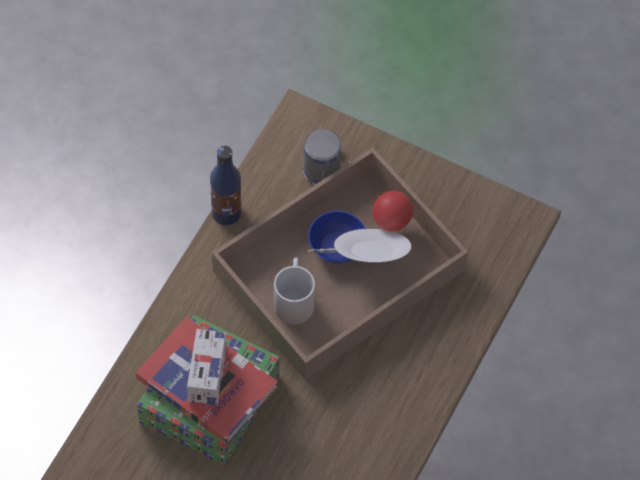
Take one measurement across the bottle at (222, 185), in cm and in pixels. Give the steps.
Actual span ≈ 5.8 cm
Opposite edges: (210, 185), (240, 185)
Apparent span = 240 - 210 = 30 px
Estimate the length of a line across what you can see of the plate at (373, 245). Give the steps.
Actual span ≈ 14.6 cm
Opposite edges: (335, 245), (410, 245)
Apparent span = 410 - 335 = 75 px
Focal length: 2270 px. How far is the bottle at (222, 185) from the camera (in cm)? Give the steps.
Distance from the camera = focal length · actual span / apparent span = 2270 · 5.8 / 30 = 438.9 cm
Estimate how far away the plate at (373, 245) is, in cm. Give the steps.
Distance from the camera = focal length · actual span / apparent span = 2270 · 14.6 / 75 = 441.9 cm
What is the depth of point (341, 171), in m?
4.51
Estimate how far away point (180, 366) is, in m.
4.25
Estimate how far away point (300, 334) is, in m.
4.41
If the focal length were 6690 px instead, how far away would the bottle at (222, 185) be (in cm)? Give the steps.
Distance from the camera = focal length · actual span / apparent span = 6690 · 5.8 / 30 = 1293.4 cm
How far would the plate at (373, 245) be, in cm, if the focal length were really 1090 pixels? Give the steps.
Distance from the camera = focal length · actual span / apparent span = 1090 · 14.6 / 75 = 212.2 cm
